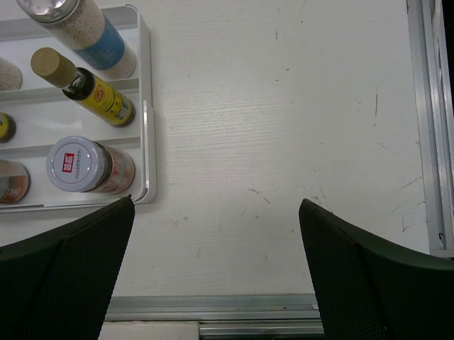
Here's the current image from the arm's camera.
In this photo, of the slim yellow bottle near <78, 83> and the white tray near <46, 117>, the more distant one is the white tray.
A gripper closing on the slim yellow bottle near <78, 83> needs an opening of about 3.4 cm.
